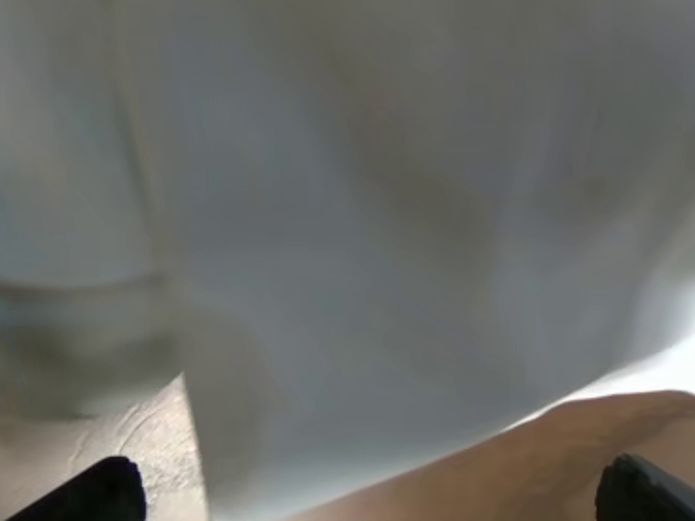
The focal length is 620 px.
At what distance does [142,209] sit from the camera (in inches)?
4.44

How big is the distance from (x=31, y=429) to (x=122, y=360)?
20 millimetres

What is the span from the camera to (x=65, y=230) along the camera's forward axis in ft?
0.363

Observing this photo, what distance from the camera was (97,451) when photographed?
0.117 metres

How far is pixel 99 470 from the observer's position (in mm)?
85

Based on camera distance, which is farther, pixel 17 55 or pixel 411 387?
pixel 411 387

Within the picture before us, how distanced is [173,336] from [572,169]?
87 millimetres

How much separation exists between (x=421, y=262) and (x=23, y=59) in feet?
0.260

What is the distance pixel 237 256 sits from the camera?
118 millimetres

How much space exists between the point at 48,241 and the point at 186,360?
0.032 meters

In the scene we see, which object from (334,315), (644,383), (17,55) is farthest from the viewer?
(644,383)

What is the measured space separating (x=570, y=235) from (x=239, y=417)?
8.0 cm

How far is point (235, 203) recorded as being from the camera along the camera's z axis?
11.5 cm

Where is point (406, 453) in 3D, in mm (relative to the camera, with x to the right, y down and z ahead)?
(13, 42, 133)

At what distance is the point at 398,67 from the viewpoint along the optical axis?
113 millimetres

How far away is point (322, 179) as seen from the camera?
0.385 ft

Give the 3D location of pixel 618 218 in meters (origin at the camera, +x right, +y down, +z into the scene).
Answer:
(0.060, -0.009, 0.134)

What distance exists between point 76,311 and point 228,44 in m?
0.054

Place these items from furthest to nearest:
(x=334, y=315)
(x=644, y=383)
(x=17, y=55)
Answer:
1. (x=644, y=383)
2. (x=334, y=315)
3. (x=17, y=55)

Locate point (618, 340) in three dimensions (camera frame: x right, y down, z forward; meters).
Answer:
(0.063, 0.019, 0.141)

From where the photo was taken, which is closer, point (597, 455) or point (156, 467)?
point (156, 467)

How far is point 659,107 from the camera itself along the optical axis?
0.128 m
